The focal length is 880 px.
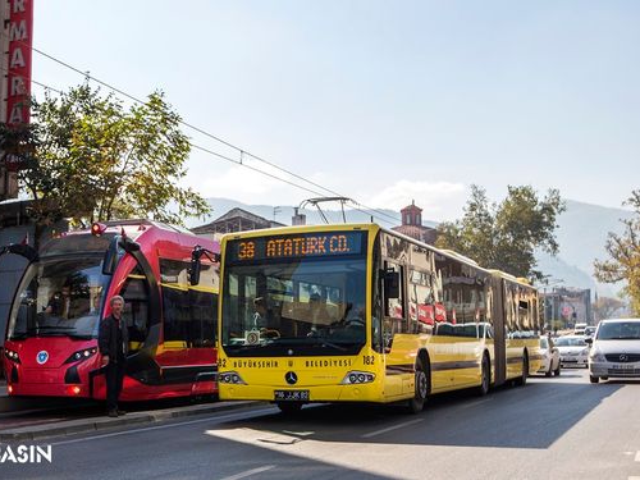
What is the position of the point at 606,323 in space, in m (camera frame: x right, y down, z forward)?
(8.54, 2.49, 26.68)

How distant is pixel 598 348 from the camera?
25.1 m

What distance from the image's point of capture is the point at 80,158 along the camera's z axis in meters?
25.0

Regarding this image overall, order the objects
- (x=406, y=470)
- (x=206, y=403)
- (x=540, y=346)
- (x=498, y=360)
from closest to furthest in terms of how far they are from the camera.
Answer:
(x=406, y=470) → (x=206, y=403) → (x=498, y=360) → (x=540, y=346)

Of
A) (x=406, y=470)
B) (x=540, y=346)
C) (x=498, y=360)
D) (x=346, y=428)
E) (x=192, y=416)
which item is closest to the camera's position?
(x=406, y=470)

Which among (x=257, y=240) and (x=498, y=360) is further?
(x=498, y=360)

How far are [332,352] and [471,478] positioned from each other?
4598 mm

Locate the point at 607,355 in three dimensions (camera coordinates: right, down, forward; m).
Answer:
(7.95, 3.19, 24.72)

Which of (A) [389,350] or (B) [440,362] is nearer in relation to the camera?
(A) [389,350]

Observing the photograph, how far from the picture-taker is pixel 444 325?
1646 centimetres

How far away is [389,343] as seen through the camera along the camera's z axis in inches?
513

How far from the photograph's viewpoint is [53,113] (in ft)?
87.3

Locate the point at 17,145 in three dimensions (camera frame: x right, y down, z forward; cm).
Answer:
(-921, -288, 2661)

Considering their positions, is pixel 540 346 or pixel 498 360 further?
pixel 540 346

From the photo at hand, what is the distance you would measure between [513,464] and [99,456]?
4396 mm

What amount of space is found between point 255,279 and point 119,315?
240 cm

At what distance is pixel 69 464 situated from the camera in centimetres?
895

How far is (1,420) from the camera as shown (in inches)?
575

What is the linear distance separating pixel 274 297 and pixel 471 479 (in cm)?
555

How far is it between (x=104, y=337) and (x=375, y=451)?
5.60 metres

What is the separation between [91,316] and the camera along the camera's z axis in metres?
14.5

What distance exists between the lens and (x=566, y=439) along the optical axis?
11.2 meters

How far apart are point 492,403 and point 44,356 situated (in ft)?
27.7
